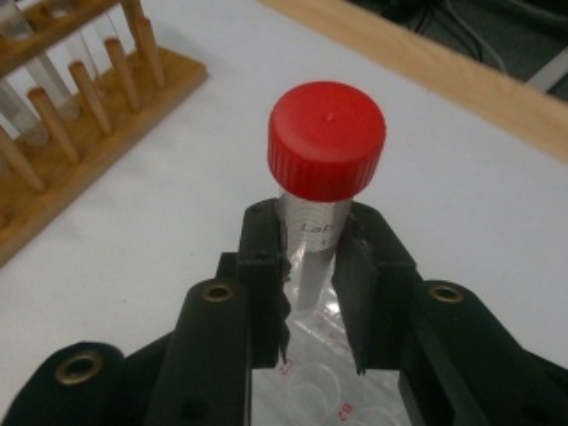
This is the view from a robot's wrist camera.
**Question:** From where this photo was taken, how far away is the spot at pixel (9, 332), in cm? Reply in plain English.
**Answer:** The estimated depth of the spot at pixel (9, 332) from the camera is 20.8cm.

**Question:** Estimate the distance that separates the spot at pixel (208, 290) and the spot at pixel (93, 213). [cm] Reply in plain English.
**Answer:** The distance from the spot at pixel (208, 290) to the spot at pixel (93, 213) is 21.6cm.

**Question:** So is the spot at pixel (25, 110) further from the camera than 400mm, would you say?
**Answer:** No

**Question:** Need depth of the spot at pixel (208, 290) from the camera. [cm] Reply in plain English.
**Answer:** Relative to the camera, the spot at pixel (208, 290) sits at a depth of 7.0cm.

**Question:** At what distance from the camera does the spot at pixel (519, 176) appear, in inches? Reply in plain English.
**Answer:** The range from the camera to the spot at pixel (519, 176) is 11.0in.

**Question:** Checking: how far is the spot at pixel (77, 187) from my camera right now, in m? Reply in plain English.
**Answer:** From where the picture was taken, the spot at pixel (77, 187) is about 0.256m away.

